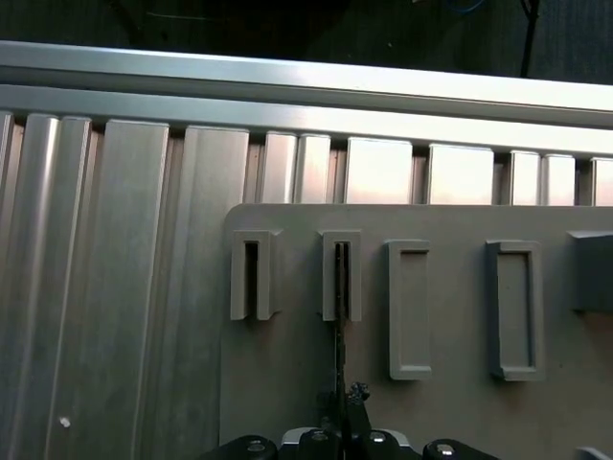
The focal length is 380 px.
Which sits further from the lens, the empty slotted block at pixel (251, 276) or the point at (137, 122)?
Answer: point at (137, 122)
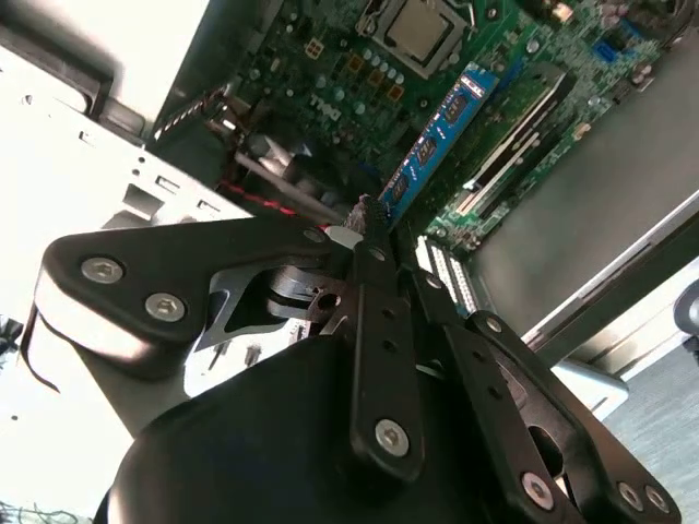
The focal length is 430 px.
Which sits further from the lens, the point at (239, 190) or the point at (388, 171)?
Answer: point at (388, 171)
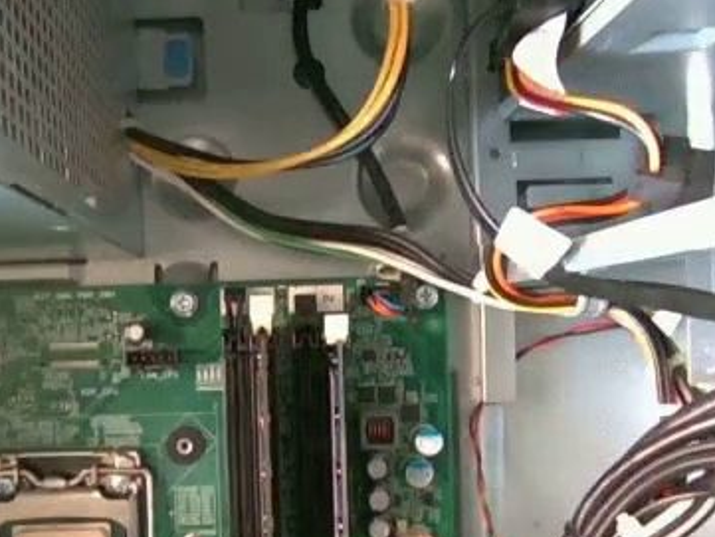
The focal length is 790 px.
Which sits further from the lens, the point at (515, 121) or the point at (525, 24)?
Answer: point at (515, 121)
